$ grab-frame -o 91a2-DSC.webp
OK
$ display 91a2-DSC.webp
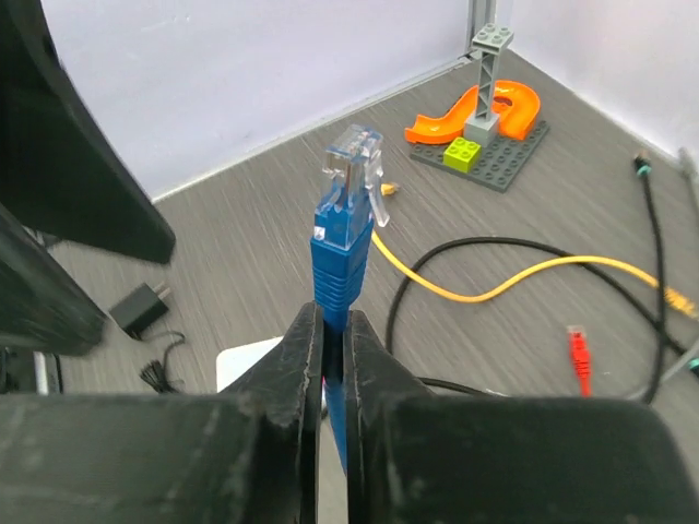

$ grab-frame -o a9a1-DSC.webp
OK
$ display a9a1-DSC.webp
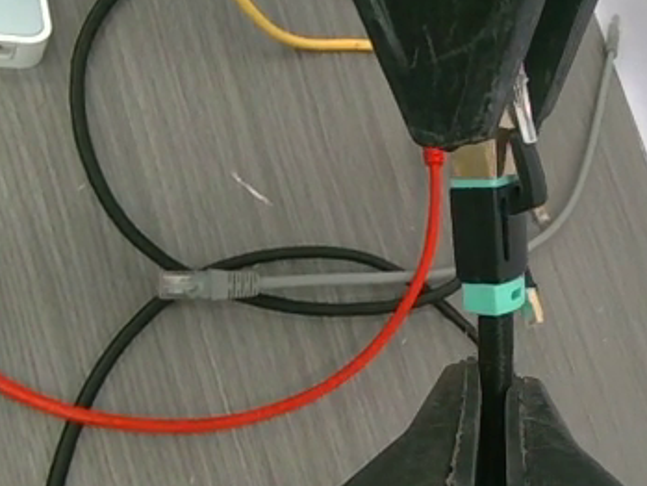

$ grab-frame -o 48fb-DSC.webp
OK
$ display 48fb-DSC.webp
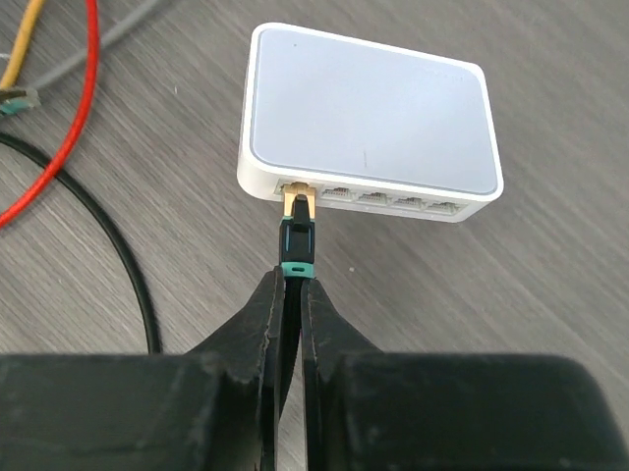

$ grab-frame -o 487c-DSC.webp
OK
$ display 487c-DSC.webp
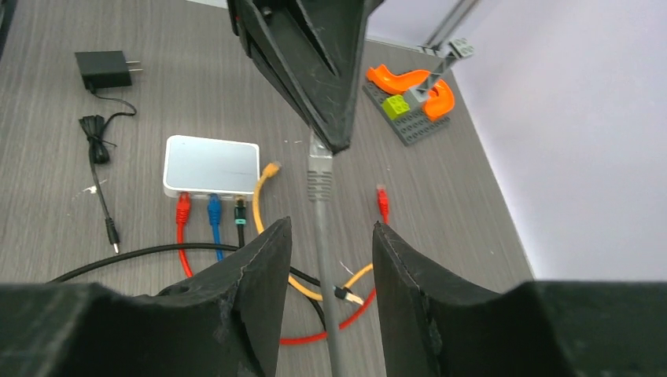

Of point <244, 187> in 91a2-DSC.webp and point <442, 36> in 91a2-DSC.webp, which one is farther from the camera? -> point <442, 36> in 91a2-DSC.webp
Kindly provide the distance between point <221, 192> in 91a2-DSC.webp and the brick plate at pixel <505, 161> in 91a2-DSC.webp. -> around 35.7cm
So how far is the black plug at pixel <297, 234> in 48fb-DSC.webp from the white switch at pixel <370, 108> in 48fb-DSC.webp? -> around 5.3cm
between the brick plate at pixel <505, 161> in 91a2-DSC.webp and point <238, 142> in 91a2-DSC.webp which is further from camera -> point <238, 142> in 91a2-DSC.webp
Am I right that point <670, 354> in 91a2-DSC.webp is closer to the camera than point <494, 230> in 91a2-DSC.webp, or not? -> yes
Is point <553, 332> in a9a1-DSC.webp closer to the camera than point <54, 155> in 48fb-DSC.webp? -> no
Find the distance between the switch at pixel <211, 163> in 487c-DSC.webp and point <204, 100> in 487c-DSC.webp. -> around 11.0cm
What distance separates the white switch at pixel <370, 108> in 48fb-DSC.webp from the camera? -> around 15.0cm
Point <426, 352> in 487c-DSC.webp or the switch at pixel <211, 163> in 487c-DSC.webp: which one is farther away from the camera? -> the switch at pixel <211, 163> in 487c-DSC.webp
